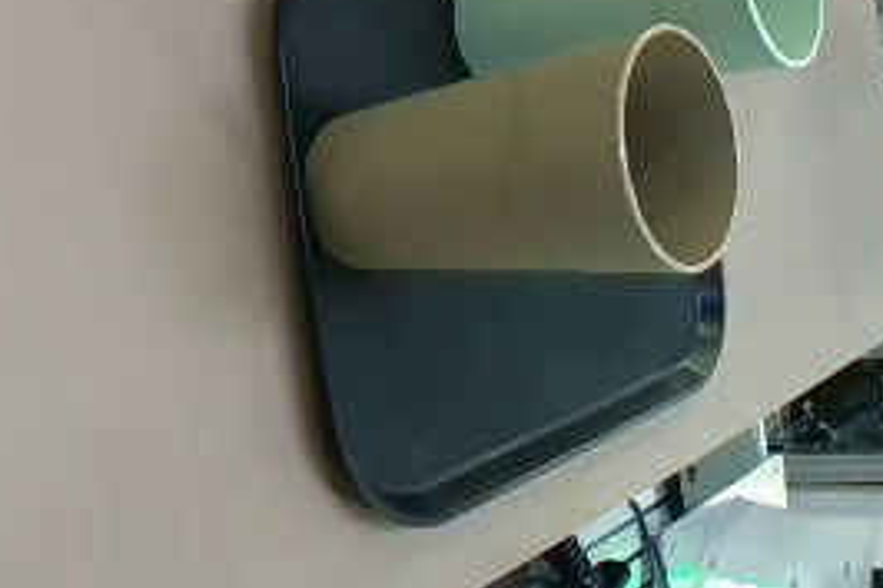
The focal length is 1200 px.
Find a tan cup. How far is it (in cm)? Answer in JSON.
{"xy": [585, 157], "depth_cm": 38.7}
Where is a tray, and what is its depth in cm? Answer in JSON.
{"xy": [459, 380], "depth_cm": 54.8}
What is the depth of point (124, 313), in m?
0.401
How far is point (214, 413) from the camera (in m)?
0.430
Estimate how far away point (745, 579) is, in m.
0.968
